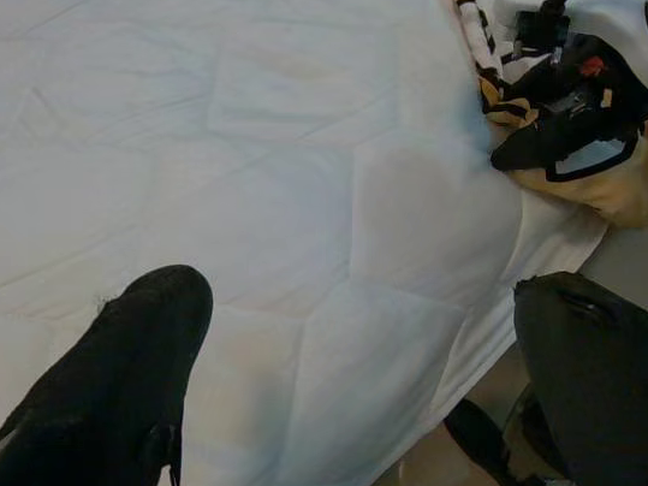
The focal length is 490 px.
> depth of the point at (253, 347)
Approximately 250 millimeters.
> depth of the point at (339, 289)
Approximately 270 millimeters.
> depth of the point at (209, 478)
Approximately 229 millimeters.
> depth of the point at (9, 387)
Approximately 226 millimeters.
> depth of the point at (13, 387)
Approximately 227 millimeters.
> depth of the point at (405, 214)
Approximately 290 millimeters.
